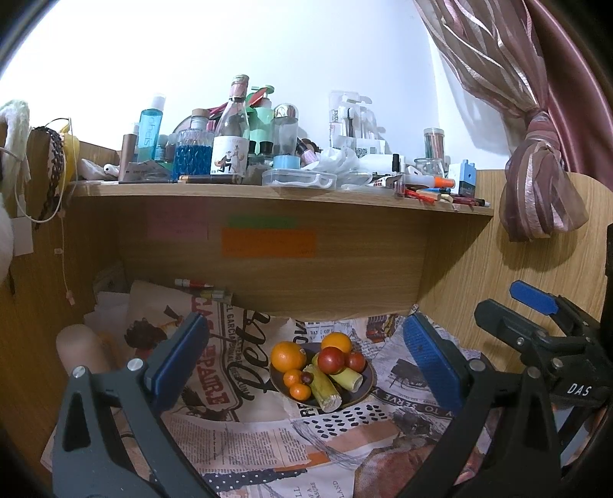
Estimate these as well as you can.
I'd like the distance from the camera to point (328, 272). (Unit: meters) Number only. 0.547
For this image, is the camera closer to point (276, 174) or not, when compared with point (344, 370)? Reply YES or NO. YES.
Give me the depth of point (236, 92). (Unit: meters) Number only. 0.270
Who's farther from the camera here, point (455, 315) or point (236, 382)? point (455, 315)
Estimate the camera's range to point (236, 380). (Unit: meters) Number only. 0.364
